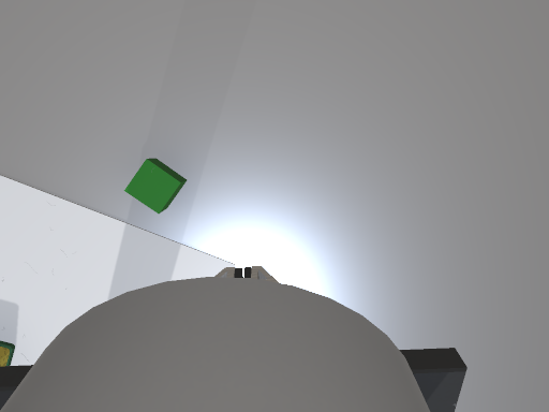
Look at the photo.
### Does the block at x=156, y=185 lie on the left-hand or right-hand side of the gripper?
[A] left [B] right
A

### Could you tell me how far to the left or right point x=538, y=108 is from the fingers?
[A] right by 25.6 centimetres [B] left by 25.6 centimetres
A

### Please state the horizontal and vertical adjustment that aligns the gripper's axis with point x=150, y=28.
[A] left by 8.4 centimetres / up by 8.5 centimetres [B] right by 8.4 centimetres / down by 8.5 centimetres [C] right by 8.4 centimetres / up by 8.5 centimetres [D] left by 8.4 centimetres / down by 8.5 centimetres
A

